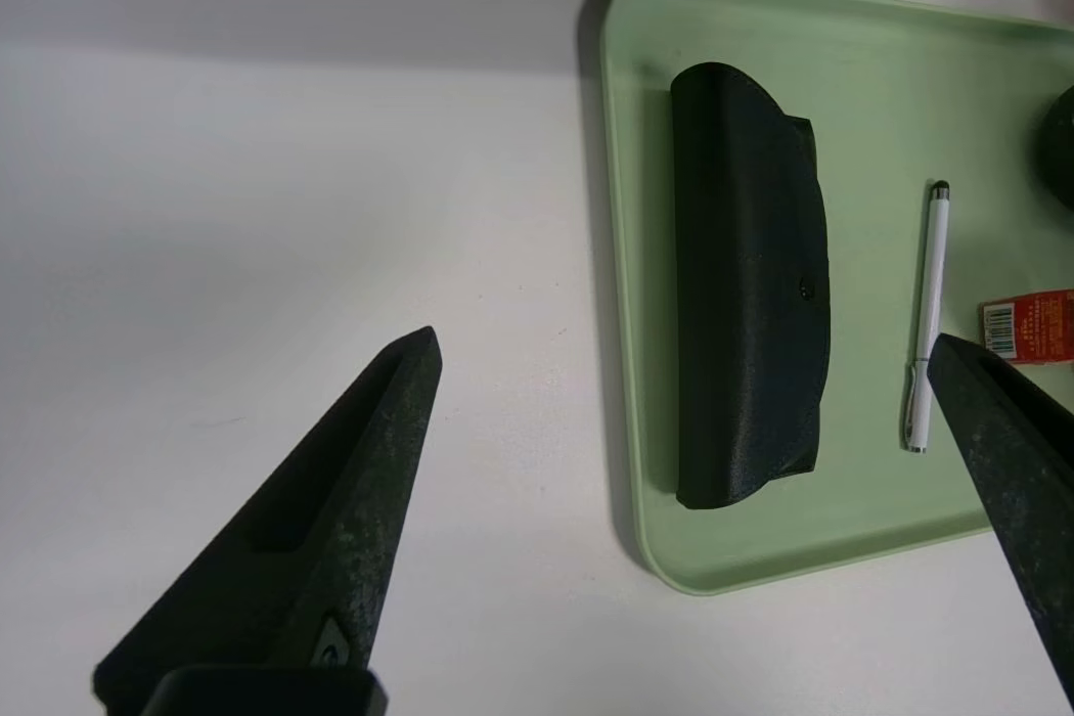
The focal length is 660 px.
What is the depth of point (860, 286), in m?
0.32
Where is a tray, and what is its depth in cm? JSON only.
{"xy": [921, 84], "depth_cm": 33.6}
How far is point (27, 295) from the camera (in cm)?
21.2
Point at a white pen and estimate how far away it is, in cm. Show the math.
Location: (939, 207)
Edges: (914, 452), (943, 180)
Size in the image = √((943 − 914)² + (452 − 180)²) = 274 px
Actual size ≈ 13.9 cm
Depth = focal length × actual size / size in the image = 660 × 13.9 / 274 = 33.5 cm
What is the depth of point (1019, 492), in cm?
9.5
